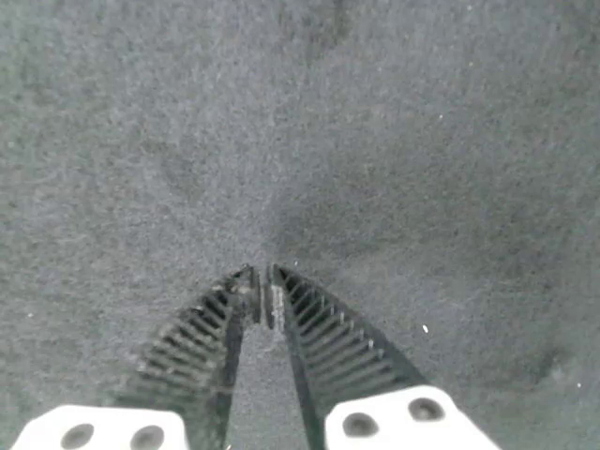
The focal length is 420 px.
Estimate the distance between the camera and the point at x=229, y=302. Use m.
0.108
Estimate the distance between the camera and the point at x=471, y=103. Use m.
0.114
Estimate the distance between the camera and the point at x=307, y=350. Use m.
0.094
